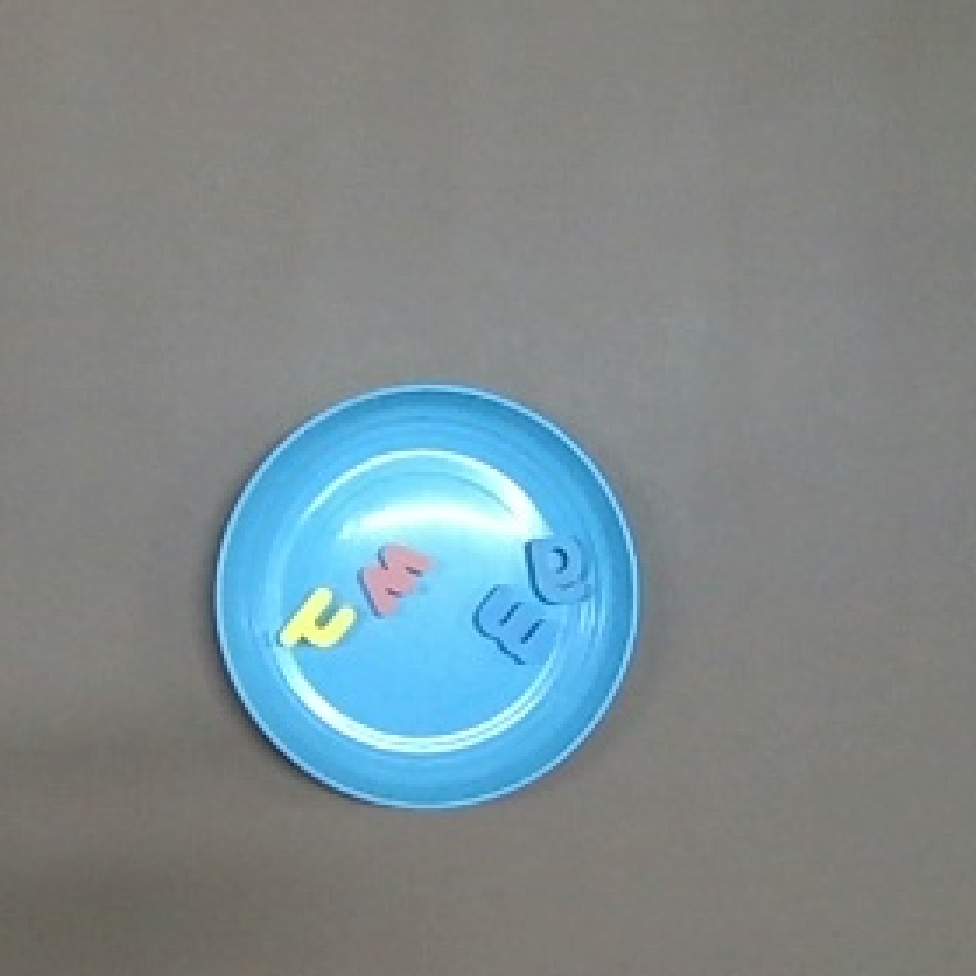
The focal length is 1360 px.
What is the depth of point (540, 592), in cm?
64.7
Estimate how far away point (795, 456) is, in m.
0.662
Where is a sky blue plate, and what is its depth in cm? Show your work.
Position in the image: (425, 596)
Edge pixels: (218, 596), (638, 596)
Span in pixels = 638 − 218 = 420 px
True span ≈ 19.6 cm
Distance = focal length × true span ÷ span in pixels = 1360 × 19.6 ÷ 420 = 63.5 cm
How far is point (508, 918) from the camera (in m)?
0.653
